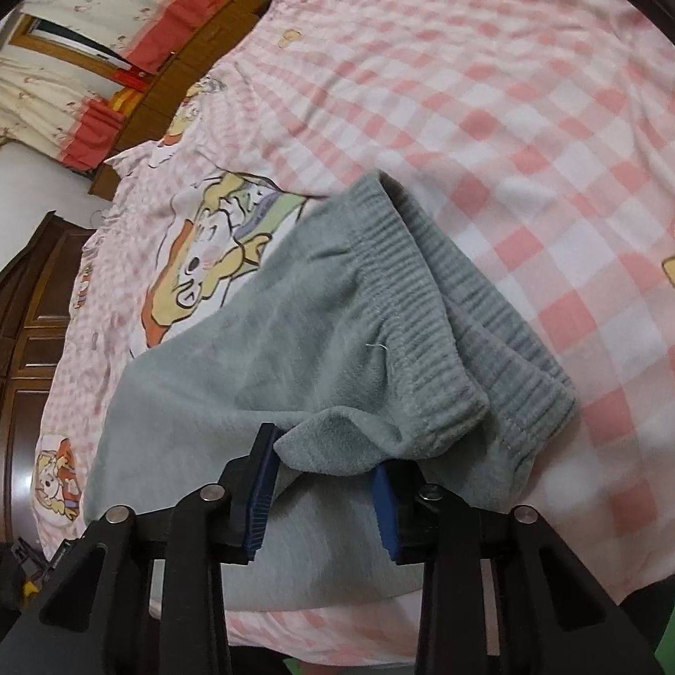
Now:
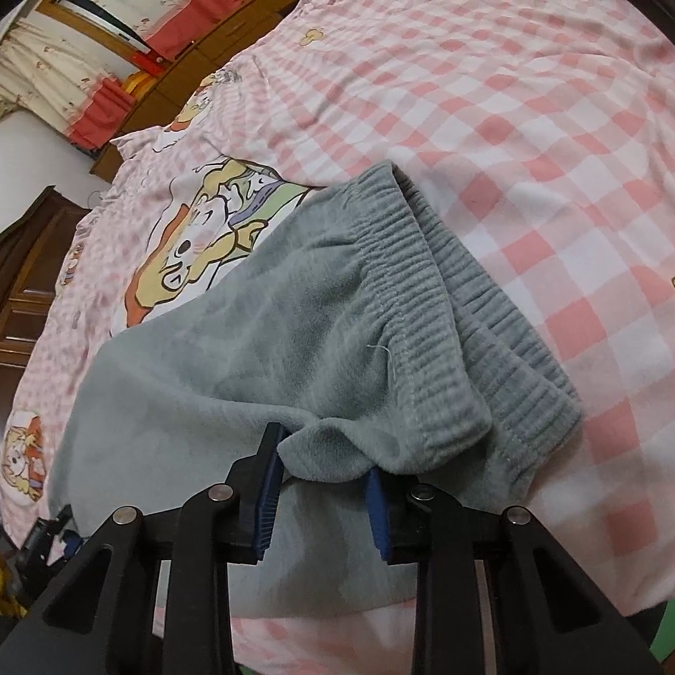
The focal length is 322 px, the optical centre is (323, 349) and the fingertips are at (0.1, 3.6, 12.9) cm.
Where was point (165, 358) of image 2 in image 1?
[186, 375]
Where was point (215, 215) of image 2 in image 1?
[220, 230]
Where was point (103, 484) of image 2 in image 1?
[137, 498]
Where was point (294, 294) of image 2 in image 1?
[297, 305]
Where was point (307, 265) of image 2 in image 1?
[308, 276]
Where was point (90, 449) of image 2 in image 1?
[122, 467]
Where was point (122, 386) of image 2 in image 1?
[150, 406]
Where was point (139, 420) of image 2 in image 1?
[167, 436]
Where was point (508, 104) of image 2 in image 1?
[489, 95]
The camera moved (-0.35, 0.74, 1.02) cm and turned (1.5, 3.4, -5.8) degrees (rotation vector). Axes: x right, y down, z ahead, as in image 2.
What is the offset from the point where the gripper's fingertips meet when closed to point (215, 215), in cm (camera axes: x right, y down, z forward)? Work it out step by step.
Same point in image 1: (220, 230)
Lens distortion: too large to triangulate
Estimated depth ≈ 26.6 cm
Right of the camera ≈ -9.9 cm
Down from the camera ≈ -12.4 cm
From the fingertips = (right, down, depth) - fingertips = (-9.9, -12.4, 26.6) - (0.1, 3.6, 12.9) = (-10.0, -16.0, 13.7) cm
Between the fingers? no
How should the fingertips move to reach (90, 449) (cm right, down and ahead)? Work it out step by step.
Same point in image 1: (122, 467)
Lens distortion: too large to triangulate
Estimated depth ≈ 20.1 cm
Right of the camera ≈ -18.9 cm
Down from the camera ≈ 8.1 cm
From the fingertips = (right, down, depth) - fingertips = (-18.9, 8.1, 20.1) - (0.1, 3.6, 12.9) = (-19.0, 4.5, 7.2) cm
Between the fingers? no
